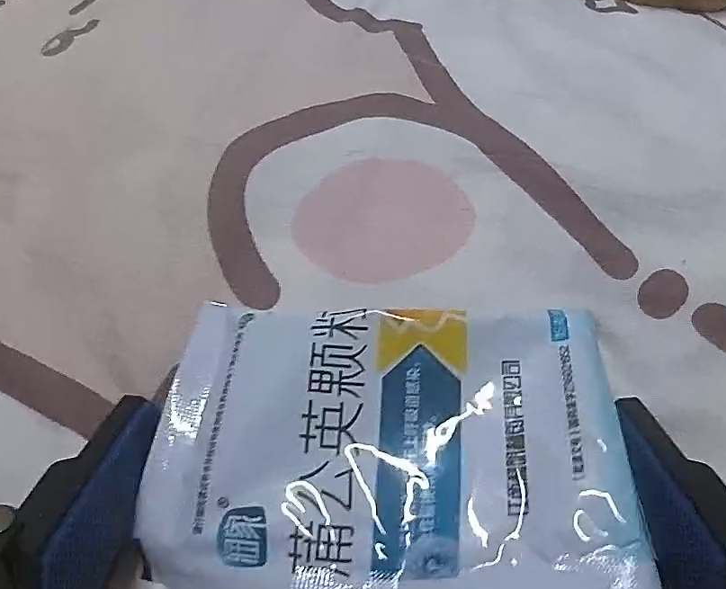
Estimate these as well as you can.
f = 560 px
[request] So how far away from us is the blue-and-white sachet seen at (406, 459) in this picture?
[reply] 95 millimetres
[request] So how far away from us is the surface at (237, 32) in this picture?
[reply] 201 millimetres
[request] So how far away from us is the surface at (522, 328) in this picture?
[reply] 108 millimetres
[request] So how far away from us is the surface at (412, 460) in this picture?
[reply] 94 millimetres
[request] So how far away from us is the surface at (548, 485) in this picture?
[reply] 89 millimetres
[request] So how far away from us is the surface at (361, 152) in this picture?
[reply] 155 millimetres
